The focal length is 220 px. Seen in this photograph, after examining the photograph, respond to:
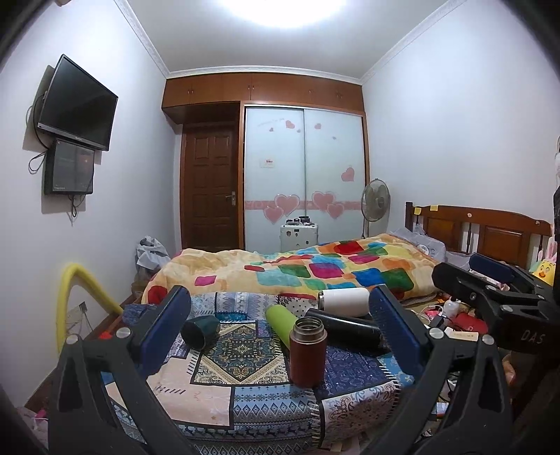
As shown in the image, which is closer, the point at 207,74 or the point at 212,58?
the point at 212,58

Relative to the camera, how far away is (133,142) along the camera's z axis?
5.084 feet

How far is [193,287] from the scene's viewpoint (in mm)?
777

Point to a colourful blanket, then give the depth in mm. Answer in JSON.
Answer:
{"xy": [315, 269], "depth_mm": 1028}

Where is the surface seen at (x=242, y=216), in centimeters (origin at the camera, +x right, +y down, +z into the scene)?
(-41.7, -10.4, 232.0)

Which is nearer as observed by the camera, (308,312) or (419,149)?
(308,312)

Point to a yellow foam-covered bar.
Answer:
(75, 271)

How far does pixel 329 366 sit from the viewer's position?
0.34 m

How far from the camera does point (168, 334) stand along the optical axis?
0.273 feet

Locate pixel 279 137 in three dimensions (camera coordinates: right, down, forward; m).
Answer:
(-0.014, -0.994, 2.301)

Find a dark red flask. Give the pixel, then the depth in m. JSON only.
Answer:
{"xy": [307, 351], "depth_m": 0.281}

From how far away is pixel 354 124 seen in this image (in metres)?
2.37

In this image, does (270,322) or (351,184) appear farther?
(351,184)

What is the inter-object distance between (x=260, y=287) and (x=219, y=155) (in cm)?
246.0

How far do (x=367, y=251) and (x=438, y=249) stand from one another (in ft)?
1.63

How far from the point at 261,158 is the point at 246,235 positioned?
2.873 feet

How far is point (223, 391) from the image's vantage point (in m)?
0.28

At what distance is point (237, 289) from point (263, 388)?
0.49 metres

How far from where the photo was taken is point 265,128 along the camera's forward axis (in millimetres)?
2271

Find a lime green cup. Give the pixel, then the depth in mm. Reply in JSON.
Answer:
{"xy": [280, 321], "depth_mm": 450}

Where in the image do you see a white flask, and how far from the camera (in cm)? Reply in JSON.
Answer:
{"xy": [344, 299], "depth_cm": 51.6}

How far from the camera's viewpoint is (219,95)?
210.6 centimetres

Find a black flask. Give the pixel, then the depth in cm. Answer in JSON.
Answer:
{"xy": [344, 330], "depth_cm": 40.5}
